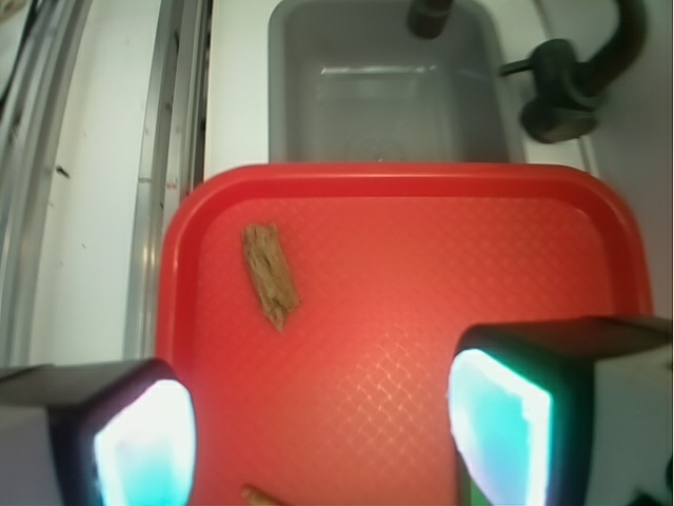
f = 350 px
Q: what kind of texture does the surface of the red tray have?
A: a fine woven, crosshatch-like texture
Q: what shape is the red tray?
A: it's a rectangle with rounded corners.
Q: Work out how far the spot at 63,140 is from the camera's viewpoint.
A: Looks like 9.3 inches.
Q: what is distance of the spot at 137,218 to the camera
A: Looks like 8.2 inches.
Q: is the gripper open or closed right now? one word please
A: open
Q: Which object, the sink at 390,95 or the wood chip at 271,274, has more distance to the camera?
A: The sink is further.
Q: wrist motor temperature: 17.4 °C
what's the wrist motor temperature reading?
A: 17.4 °c
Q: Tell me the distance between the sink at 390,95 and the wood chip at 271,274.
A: It comes to 7.1 inches.
